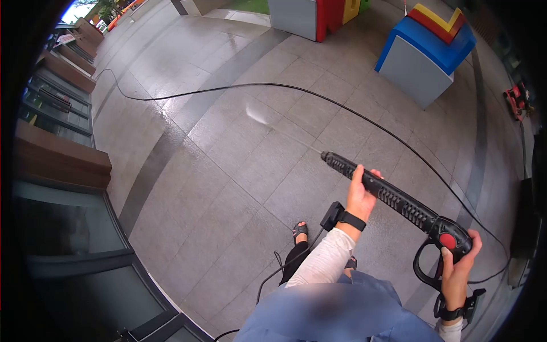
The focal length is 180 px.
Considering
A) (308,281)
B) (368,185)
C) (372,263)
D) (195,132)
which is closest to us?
(308,281)

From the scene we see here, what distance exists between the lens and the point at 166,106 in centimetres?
152.3

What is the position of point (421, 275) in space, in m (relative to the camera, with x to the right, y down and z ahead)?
(0.338, 0.243, 0.262)

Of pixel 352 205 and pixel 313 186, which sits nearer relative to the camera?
pixel 352 205

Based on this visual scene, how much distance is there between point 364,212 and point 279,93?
1.256 m

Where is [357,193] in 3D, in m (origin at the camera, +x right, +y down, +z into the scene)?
(0.171, 0.041, 0.358)

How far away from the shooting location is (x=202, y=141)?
1.347 meters

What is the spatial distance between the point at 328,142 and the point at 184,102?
1.429 metres

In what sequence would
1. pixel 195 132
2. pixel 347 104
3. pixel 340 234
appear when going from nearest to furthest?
pixel 340 234 < pixel 347 104 < pixel 195 132

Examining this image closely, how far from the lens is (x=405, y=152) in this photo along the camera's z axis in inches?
45.39

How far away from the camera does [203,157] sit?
4.318ft

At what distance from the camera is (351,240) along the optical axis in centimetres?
31.3

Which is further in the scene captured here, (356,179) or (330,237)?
(356,179)

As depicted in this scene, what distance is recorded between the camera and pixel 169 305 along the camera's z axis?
1.132 metres

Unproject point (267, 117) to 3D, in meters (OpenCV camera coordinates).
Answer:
(-0.093, -0.440, 1.299)

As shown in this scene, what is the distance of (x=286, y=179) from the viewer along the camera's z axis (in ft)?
3.960

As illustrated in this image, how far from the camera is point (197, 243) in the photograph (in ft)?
3.989

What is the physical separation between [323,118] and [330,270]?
1152mm

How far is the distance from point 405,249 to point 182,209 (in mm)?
1834

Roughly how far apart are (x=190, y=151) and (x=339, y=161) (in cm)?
126.7

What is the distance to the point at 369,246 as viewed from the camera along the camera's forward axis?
1062 mm

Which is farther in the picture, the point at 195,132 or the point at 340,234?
the point at 195,132

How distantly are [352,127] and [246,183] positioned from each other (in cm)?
89.4
